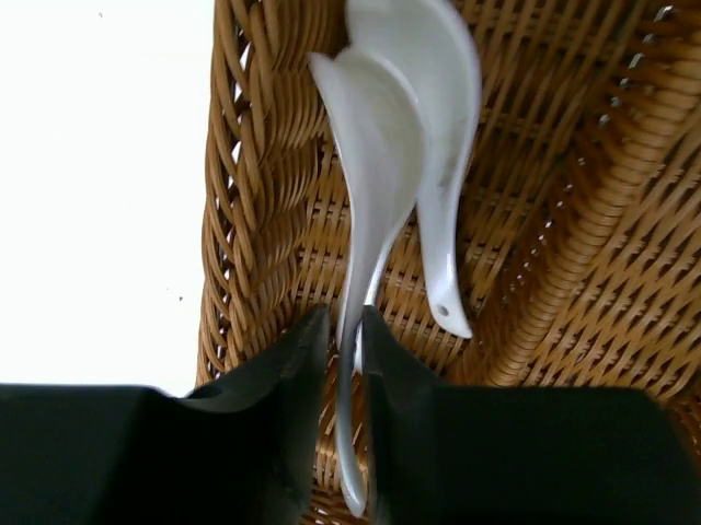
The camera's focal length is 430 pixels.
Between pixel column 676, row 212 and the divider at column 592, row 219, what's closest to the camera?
The divider at column 592, row 219
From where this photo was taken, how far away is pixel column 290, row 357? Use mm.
95 mm
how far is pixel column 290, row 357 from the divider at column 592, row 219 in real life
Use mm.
77 mm
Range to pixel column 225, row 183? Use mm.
128 mm
